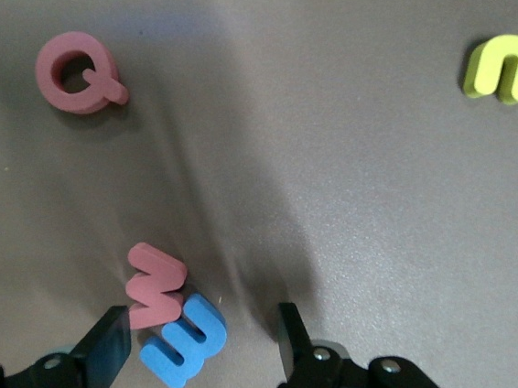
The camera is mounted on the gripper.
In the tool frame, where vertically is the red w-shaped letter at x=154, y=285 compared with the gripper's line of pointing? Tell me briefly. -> It's 0.020 metres up.
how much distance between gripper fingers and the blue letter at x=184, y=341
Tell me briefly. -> roughly 0.018 metres
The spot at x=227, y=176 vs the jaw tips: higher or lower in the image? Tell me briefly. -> In the image, the spot at x=227, y=176 appears higher than the jaw tips.
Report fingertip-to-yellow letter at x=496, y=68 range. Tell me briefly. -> approx 0.160 metres
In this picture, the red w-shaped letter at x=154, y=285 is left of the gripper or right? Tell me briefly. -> That's left.
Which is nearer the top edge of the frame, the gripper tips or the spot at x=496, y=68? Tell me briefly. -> The spot at x=496, y=68 is closer to the top edge than the gripper tips.
